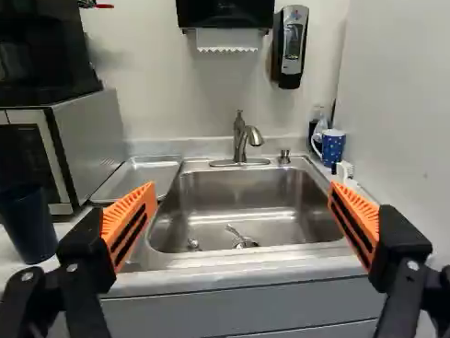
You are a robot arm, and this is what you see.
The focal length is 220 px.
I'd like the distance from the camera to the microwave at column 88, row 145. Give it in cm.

66.5 centimetres.

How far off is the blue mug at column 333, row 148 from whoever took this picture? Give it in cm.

86.3 centimetres.

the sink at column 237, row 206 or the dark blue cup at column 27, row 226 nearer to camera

The dark blue cup.

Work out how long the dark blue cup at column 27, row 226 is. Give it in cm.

17.1 centimetres.

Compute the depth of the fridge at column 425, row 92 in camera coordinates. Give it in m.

0.507 metres.

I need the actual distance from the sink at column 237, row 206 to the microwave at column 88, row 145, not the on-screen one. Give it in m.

0.587 metres.

